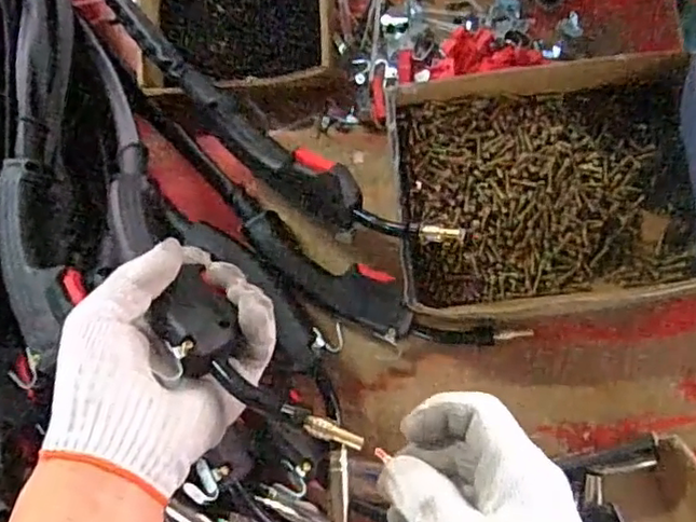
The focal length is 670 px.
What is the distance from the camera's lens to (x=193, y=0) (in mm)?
631

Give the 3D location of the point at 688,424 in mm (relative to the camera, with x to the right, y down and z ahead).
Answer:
(275, 132, 528)

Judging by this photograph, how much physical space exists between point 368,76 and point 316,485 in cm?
34.5

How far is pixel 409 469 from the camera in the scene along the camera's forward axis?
35.0cm

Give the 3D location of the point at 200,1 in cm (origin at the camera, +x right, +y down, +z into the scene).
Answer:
(-14.0, -24.7, 63.0)

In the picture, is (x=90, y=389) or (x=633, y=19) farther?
(x=633, y=19)

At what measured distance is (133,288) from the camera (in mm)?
387

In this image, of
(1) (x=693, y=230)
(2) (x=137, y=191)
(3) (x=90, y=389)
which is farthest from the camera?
(1) (x=693, y=230)

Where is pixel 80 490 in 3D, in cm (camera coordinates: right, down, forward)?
(-12.9, 11.1, 33.8)

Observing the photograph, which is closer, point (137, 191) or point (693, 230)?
point (137, 191)

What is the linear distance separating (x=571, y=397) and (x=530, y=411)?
0.118ft

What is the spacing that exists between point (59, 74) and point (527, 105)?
40.4cm

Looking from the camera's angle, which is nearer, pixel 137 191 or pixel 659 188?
pixel 137 191

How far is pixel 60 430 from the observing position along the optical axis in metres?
0.353

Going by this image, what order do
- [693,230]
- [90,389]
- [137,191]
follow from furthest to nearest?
[693,230]
[137,191]
[90,389]

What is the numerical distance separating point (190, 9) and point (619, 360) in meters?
0.501

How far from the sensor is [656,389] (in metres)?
0.535

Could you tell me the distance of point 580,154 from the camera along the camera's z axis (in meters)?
0.554

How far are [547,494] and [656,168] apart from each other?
0.323 metres

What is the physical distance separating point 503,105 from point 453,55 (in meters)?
0.061

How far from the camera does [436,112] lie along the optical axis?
0.557 meters

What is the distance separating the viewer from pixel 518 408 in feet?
1.816

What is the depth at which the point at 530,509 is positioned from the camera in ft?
1.099
